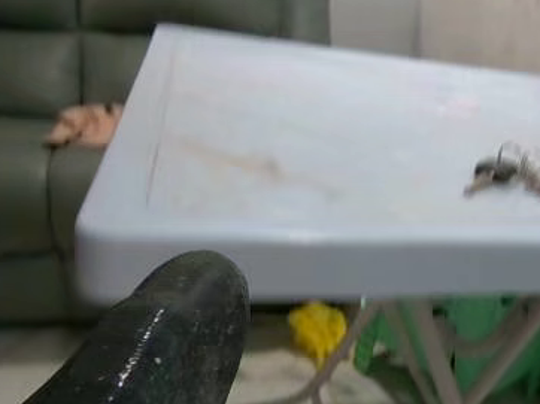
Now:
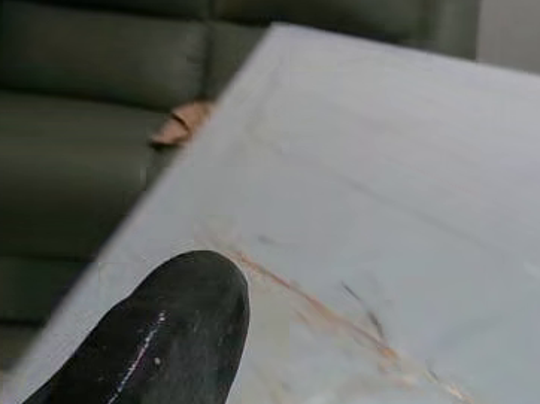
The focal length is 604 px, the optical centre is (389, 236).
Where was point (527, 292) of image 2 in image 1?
[360, 155]
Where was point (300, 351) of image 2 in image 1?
[235, 175]
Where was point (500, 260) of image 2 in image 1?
[344, 144]
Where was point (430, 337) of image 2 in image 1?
[305, 170]
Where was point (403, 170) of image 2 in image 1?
[278, 108]
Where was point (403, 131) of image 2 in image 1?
[275, 89]
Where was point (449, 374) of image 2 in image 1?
[316, 182]
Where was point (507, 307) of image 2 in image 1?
[348, 160]
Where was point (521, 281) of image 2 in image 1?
[356, 151]
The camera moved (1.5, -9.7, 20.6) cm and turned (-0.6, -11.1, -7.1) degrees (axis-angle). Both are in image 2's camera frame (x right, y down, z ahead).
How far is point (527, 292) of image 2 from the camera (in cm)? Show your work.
Match in image 1: (360, 155)
Lens distortion: small
Without the rotation = (360, 155) rotated by (0.6, 11.1, 7.1) degrees = (488, 152)
Disparity in y = 152 - 292 = -140 px
Pixels from centre = 152 - 236 = -84 px
Depth = (focal length * move down - pixels from centre * move ahead) / disparity = (604 * (-9.7) - (-84) * 20.6) / (-140) = (-5858.8 - (-1730.4)) / (-140) = -4128.4 / (-140) = 29.5 cm
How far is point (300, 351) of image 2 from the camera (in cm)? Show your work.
Match in image 1: (235, 175)
Lens distortion: small
Without the rotation = (235, 175) rotated by (0.6, 11.1, 7.1) degrees = (364, 159)
Disparity in y = 159 - 351 = -192 px
Pixels from centre = 159 - 236 = -77 px
Depth = (focal length * move down - pixels from centre * move ahead) / disparity = (604 * (-9.7) - (-77) * 20.6) / (-192) = (-5858.8 - (-1586.2)) / (-192) = -4272.6 / (-192) = 22.3 cm
